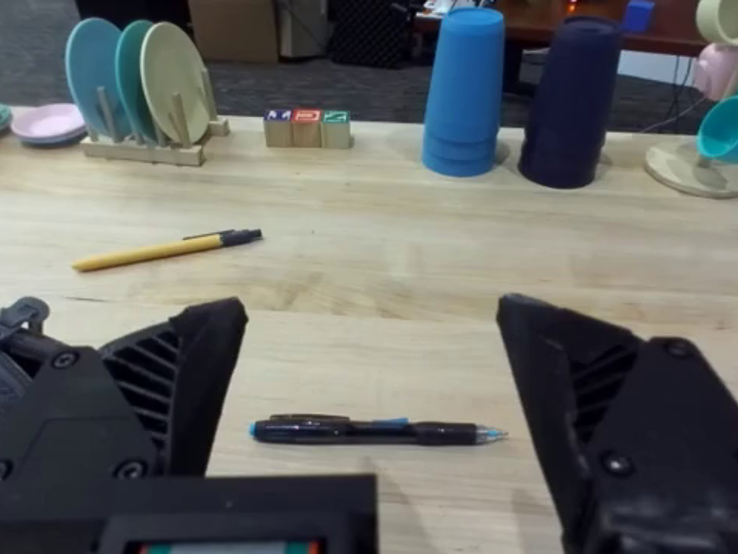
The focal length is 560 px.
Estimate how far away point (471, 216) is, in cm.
49.7
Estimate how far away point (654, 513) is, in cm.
9.7
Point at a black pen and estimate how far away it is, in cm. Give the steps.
Location: (291, 428)
Edge pixels: (251, 428), (503, 431)
Apparent size = √((503 − 251)² + (431 − 428)²) = 252 px
Real size ≈ 14.4 cm
Distance = focal length × real size / apparent size = 560 × 14.4 / 252 = 32.0 cm
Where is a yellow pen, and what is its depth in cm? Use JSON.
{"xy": [223, 239], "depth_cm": 45.6}
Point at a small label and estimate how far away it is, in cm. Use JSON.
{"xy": [335, 116], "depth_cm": 58.2}
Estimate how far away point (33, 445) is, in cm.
11.4
